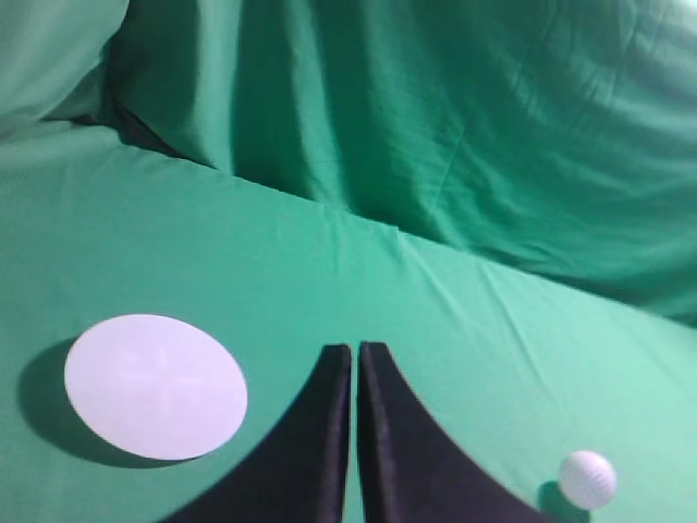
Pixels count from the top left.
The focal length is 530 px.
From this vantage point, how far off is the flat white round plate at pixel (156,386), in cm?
Approx. 34.7cm
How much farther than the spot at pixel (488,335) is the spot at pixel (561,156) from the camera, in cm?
Approx. 15.9cm
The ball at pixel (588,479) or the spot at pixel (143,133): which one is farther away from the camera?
The spot at pixel (143,133)
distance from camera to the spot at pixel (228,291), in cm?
Approx. 48.3cm
